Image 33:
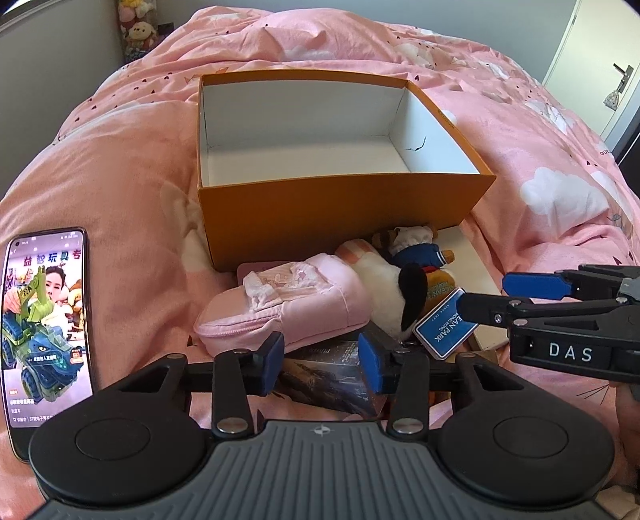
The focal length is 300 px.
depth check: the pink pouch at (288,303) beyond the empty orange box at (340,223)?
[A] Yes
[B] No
B
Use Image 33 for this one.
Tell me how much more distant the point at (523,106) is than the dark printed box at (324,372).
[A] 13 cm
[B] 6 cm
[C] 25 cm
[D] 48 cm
D
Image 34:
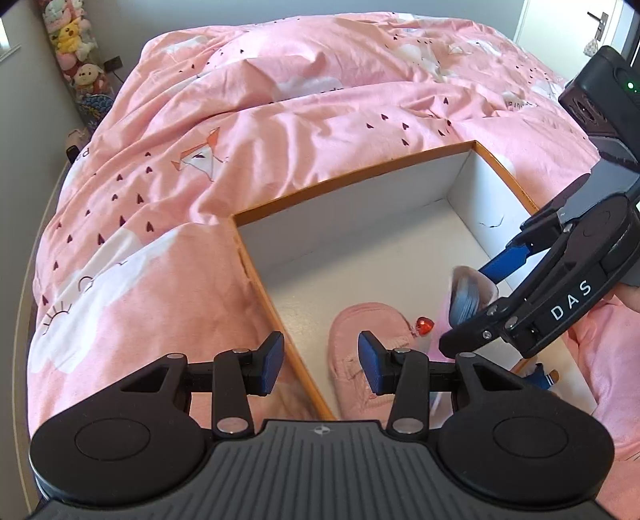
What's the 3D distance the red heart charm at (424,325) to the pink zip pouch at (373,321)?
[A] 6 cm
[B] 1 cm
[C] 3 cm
A
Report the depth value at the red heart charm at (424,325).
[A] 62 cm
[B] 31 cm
B
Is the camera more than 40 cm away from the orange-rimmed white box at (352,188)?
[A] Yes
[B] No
B
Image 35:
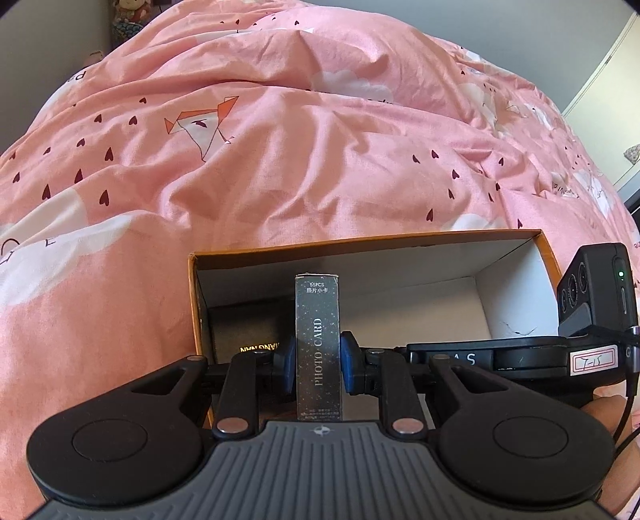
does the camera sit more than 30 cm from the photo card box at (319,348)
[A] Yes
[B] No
B
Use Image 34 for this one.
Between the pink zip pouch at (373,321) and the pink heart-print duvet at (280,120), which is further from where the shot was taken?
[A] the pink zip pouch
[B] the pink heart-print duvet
B
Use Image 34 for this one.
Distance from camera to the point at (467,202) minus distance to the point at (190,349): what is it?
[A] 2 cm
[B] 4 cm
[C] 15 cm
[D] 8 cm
C
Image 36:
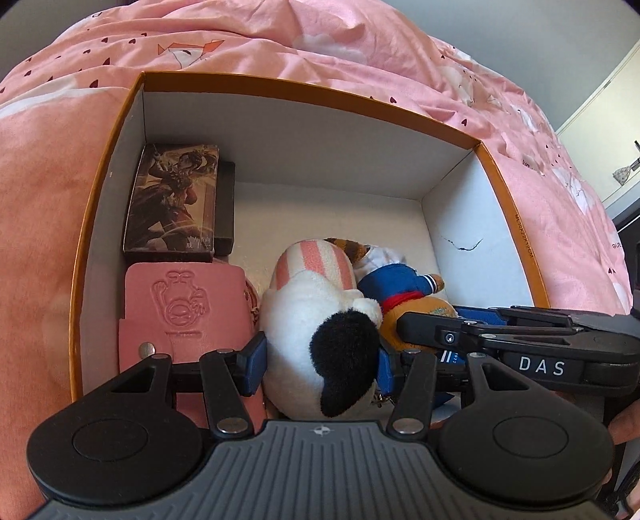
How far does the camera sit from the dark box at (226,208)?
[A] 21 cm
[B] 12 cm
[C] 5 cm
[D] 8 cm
A
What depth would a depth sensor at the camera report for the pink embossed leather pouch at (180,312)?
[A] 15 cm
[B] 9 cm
A
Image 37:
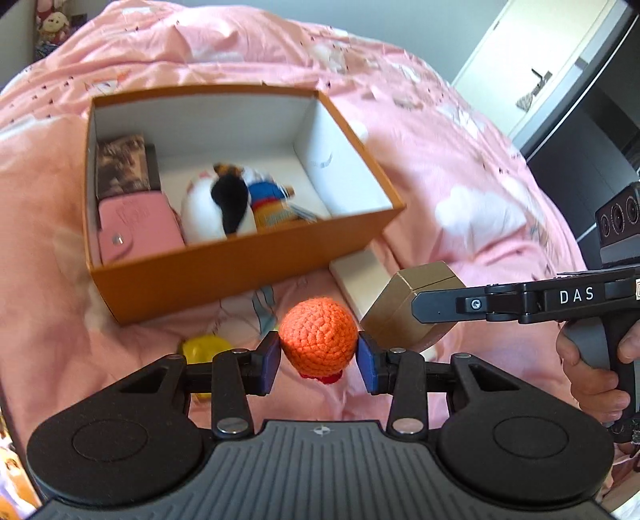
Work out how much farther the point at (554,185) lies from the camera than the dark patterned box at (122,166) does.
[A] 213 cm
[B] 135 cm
B
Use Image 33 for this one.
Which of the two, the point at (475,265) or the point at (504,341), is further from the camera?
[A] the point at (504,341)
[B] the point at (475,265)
B
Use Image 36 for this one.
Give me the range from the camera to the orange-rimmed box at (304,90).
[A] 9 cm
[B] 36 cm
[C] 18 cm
C
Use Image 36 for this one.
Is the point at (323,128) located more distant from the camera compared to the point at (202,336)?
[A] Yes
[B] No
A
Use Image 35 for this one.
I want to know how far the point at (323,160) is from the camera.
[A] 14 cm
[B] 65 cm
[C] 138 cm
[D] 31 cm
D
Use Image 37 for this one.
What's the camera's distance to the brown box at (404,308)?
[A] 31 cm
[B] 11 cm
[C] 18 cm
C
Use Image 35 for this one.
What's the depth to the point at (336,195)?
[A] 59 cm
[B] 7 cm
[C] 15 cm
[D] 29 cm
D
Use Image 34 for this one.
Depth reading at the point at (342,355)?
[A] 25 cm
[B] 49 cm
A
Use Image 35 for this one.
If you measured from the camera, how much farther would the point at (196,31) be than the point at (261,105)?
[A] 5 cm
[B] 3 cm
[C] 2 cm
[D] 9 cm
D
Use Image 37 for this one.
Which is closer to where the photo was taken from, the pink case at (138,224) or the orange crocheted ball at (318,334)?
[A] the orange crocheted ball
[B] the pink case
A
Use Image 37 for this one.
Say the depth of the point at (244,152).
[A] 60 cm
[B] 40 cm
B
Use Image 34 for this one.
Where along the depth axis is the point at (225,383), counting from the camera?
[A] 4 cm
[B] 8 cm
B
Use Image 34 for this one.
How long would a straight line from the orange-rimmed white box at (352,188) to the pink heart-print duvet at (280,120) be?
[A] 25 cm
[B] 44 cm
A
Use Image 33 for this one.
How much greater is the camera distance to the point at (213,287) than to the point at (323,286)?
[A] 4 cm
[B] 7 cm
B
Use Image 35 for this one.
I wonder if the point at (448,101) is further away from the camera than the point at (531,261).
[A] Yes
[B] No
A
